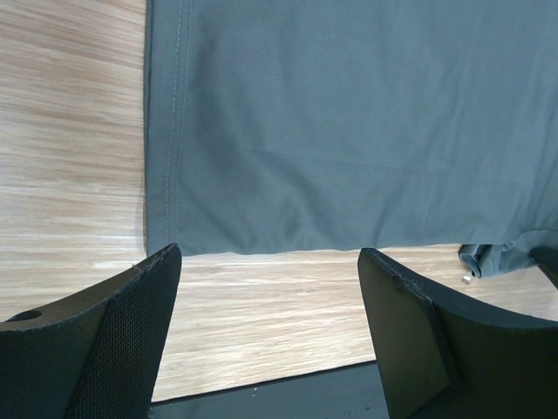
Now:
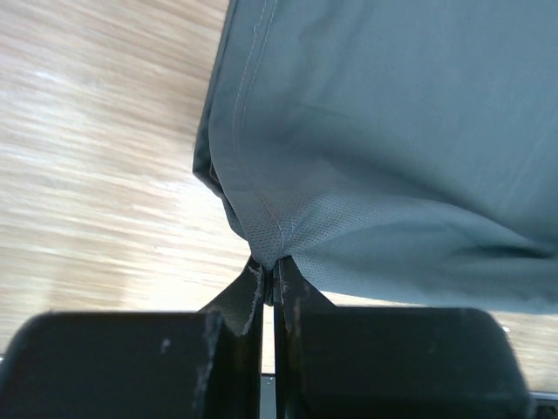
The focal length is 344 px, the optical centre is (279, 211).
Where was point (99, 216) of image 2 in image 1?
[13, 239]
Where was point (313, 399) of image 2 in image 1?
on the gripper
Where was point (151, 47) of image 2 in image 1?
[38, 29]
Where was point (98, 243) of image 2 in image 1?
[18, 273]
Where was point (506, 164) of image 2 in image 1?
[426, 113]
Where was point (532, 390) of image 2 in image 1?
on the gripper
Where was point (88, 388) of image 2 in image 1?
on the gripper
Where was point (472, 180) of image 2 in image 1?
[401, 133]
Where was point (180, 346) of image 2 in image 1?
on the gripper
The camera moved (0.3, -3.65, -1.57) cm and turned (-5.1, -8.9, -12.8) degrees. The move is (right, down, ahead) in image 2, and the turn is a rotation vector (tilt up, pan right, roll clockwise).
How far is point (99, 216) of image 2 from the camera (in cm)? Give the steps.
Same point in image 1: (13, 239)
Lens distortion: small
Without the rotation = (13, 239) rotated by (5.1, 8.9, 12.8) degrees = (92, 159)
Shift in y = 159 − 216 = -57 px
Pixels from centre = 159 − 211 = -52 px
Depth = (focal length × move down − pixels from centre × move ahead) / shift = (344 × (-3.65) − (-52) × (-1.57)) / (-57) = (-1255.6 − 81.64) / (-57) = -1337.24 / (-57) = 23.5 cm
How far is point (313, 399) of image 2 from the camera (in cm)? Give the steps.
Same point in image 1: it moves with the camera, so can't triangulate
Estimated depth ≈ 3.8 cm
